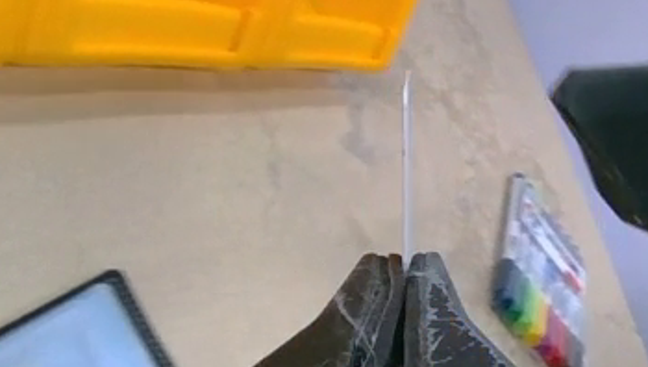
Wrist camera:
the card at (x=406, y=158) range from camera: 51 cm.
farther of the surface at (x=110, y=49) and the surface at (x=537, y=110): The surface at (x=537, y=110).
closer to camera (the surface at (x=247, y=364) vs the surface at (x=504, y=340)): The surface at (x=247, y=364).
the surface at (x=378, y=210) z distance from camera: 46 cm.
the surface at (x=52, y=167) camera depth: 31 cm.
